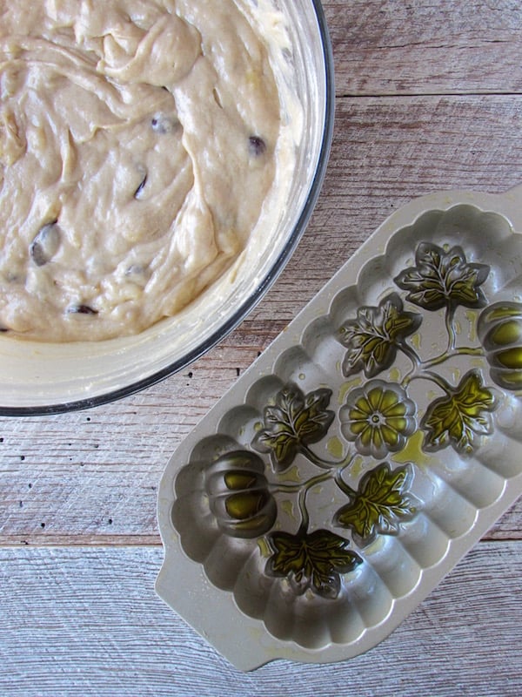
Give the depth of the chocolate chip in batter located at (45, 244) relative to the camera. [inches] 14.6 inches
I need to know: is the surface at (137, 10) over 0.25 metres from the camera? yes
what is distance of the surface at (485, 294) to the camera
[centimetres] 39.1 centimetres
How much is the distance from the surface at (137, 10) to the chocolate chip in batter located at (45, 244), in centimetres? 9.8 centimetres
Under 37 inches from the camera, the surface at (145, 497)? yes
